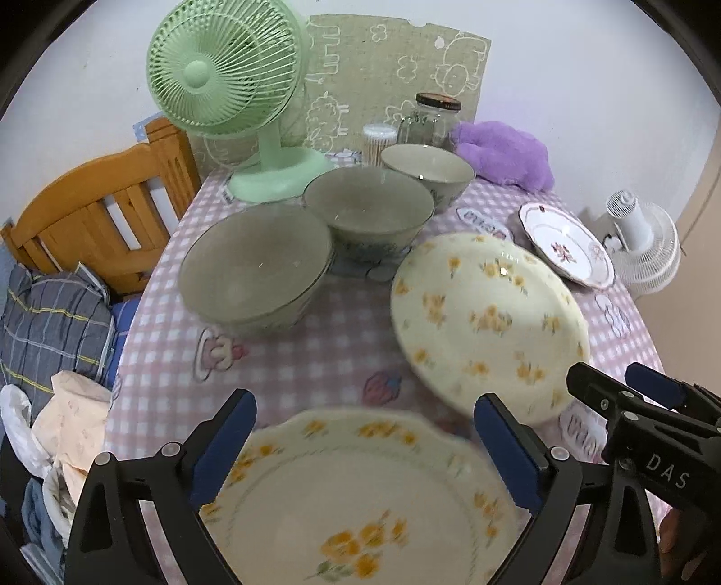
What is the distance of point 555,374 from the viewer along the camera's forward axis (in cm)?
19.4

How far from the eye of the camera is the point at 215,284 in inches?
8.19

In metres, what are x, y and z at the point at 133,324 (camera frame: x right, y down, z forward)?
(-0.254, 0.011, 0.227)

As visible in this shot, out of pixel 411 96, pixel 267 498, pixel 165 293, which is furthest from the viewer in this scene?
pixel 411 96

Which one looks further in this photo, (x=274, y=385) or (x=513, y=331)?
(x=513, y=331)

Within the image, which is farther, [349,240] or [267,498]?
[349,240]

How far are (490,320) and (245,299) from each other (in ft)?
0.732

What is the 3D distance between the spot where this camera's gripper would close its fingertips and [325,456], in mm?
72

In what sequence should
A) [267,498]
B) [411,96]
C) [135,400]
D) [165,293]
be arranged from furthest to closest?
[411,96]
[165,293]
[135,400]
[267,498]

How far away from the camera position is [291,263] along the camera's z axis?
0.762 feet

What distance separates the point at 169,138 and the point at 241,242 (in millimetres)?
362

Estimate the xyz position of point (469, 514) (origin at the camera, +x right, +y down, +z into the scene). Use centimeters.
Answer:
(6.5, 12.3, 12.9)

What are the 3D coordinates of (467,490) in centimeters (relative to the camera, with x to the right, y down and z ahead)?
(6.3, 10.7, 13.6)

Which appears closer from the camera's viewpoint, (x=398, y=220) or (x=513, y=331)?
(x=513, y=331)

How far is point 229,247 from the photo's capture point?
21.9cm

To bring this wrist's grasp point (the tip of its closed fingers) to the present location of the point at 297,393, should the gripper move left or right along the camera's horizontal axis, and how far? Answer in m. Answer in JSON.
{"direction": "left", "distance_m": 0.051}

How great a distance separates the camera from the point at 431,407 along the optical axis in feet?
0.670

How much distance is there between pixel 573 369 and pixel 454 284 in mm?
160

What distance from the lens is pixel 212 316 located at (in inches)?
6.32

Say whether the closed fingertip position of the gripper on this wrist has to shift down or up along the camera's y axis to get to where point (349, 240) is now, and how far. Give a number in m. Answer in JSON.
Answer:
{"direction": "up", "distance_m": 0.096}

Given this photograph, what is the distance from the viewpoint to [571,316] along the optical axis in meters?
0.222

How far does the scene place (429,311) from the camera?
23.5cm

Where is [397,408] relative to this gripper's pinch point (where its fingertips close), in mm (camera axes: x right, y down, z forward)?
(26, 37, 72)

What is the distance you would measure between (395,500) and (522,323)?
0.202 m

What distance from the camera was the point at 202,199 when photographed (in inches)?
14.15

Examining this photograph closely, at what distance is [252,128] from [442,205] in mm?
251

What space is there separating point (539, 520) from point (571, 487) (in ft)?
0.057
